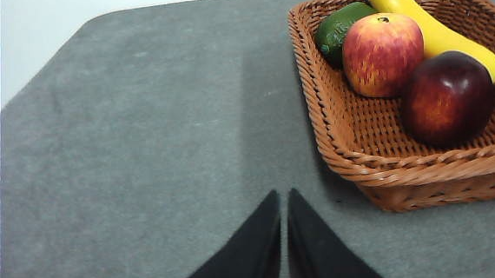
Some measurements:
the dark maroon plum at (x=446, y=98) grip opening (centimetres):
6
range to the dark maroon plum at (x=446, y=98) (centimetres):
26
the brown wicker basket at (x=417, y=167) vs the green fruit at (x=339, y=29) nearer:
brown wicker basket
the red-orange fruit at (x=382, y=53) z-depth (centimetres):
32
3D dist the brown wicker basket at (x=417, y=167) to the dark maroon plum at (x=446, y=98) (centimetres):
8
